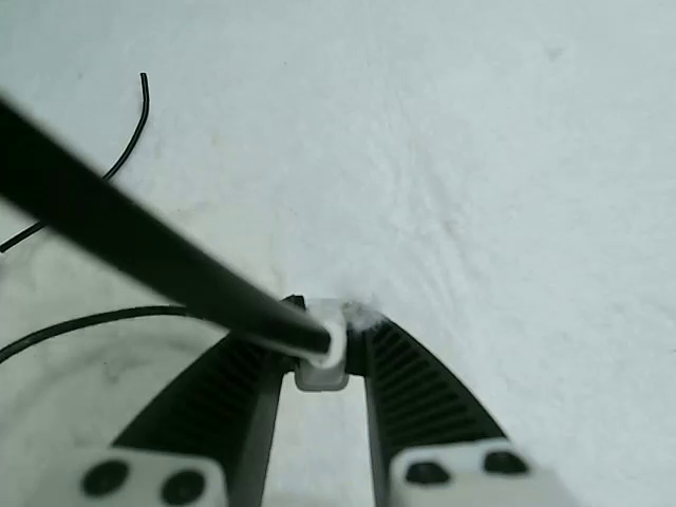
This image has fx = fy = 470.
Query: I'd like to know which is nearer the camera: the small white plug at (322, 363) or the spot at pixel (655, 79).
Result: The small white plug at (322, 363)
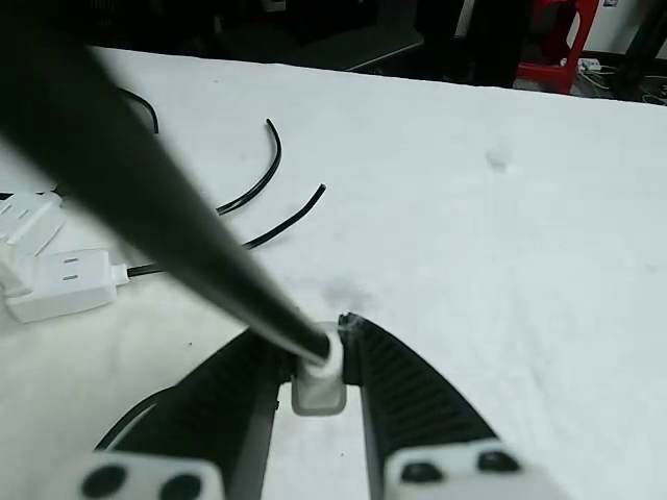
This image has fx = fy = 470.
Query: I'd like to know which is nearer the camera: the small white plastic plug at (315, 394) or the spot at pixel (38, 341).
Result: The small white plastic plug at (315, 394)
